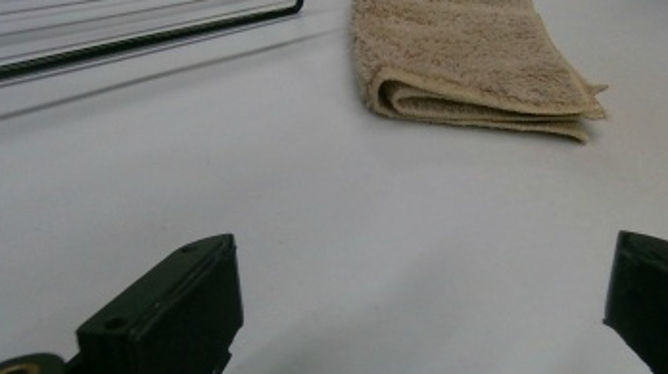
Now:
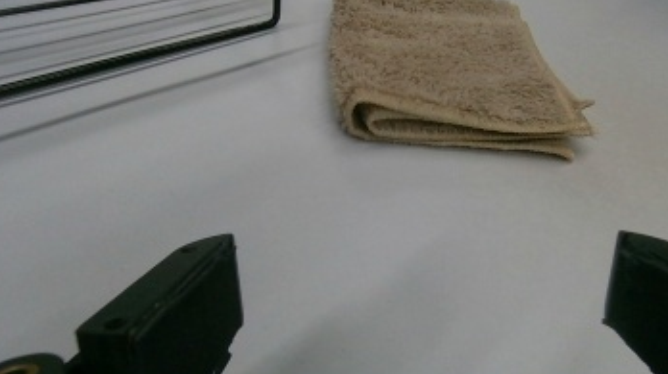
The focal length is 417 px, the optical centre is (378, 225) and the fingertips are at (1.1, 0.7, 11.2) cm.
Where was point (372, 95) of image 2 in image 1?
[398, 74]
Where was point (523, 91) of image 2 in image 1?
[539, 75]
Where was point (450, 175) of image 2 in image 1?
[470, 152]
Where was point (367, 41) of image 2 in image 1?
[389, 26]
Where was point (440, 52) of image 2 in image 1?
[459, 38]
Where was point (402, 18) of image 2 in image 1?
[421, 6]
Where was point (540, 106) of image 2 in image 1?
[556, 89]
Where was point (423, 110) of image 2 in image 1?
[446, 89]
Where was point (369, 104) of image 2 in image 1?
[395, 82]
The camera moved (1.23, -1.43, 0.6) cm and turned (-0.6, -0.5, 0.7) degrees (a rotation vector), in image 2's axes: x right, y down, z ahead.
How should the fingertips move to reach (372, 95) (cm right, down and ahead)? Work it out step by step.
Match in image 1: (398, 74)
Lens distortion: small
Corrected for the turn = (398, 74) rotated by (0.6, 0.5, -0.7) degrees = (400, 69)
Disparity in x = 400 - 372 = 28 px
Pixels from centre = 400 - 378 = 22 px
Depth = (focal length · move right - pixels from centre · move ahead) / disparity = (417 · 1.23 - 22 · 0.6) / 28 = (512.91 - 13.2) / 28 = 499.71 / 28 = 17.8 cm
Right of the camera = (x - centre x) · depth / focal length = (372 - 378) · 17.8 / 417 = -0.3 cm
Down from the camera = (y - centre y) · depth / focal length = (95 - 225) · 17.8 / 417 = -5.5 cm
From the fingertips = (right, down, depth) - fingertips = (-0.3, -5.5, 17.8) - (1.1, 0.7, 11.2) = (-1.4, -6.2, 6.6) cm
Between the fingers? no
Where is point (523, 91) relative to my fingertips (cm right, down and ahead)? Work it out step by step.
Match in image 1: (539, 75)
Lens distortion: small
Corrected for the turn = (539, 75) rotated by (0.6, 0.5, -0.7) degrees = (542, 68)
Disparity in y = 68 - 91 = -23 px
Pixels from centre = 68 - 225 = -157 px
Depth = (focal length · move down - pixels from centre · move ahead) / disparity = (417 · (-1.43) - (-157) · 0.6) / (-23) = (-596.31 - (-94.2)) / (-23) = -502.11 / (-23) = 21.8 cm
Right of the camera = (x - centre x) · depth / focal length = (523 - 378) · 21.8 / 417 = 7.6 cm
Down from the camera = (y - centre y) · depth / focal length = (91 - 225) · 21.8 / 417 = -7.0 cm
From the fingertips = (right, down, depth) - fingertips = (7.6, -7.0, 21.8) - (1.1, 0.7, 11.2) = (6.5, -7.7, 10.6) cm
Between the fingers? no
